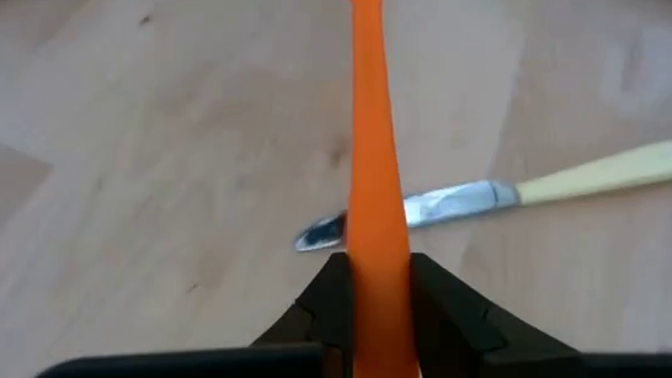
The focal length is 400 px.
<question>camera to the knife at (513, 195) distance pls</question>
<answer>Around 19.1 cm.</answer>
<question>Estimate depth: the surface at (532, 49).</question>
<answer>Around 23.2 cm.</answer>
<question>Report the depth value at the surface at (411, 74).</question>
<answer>Around 21.8 cm.</answer>
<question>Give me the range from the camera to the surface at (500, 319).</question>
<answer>Around 6.7 cm.</answer>
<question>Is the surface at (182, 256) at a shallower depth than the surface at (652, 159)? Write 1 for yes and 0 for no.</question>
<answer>1</answer>
